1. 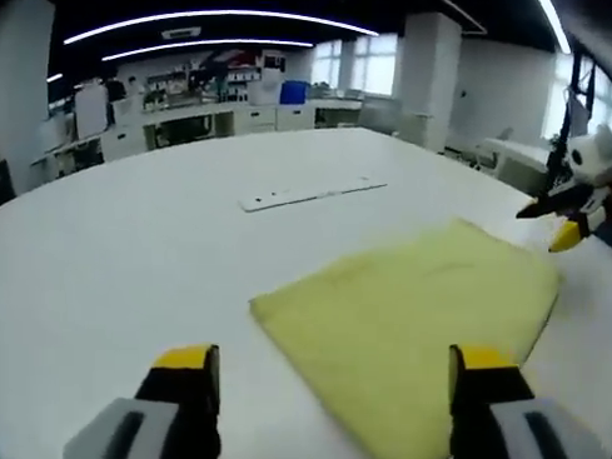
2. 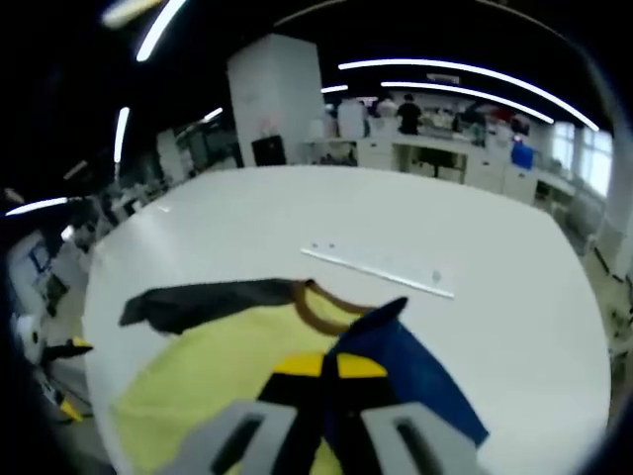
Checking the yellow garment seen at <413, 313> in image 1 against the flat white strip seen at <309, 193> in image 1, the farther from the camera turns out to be the flat white strip.
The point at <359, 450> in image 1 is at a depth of 5.0 in.
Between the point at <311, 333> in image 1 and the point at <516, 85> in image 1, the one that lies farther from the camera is the point at <516, 85> in image 1.
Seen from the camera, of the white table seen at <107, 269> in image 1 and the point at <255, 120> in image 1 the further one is the point at <255, 120> in image 1.
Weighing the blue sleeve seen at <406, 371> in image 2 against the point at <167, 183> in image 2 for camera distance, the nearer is the blue sleeve seen at <406, 371> in image 2.
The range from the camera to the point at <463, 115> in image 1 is 164.3 in.
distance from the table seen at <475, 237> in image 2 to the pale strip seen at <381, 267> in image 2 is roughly 10.0 in
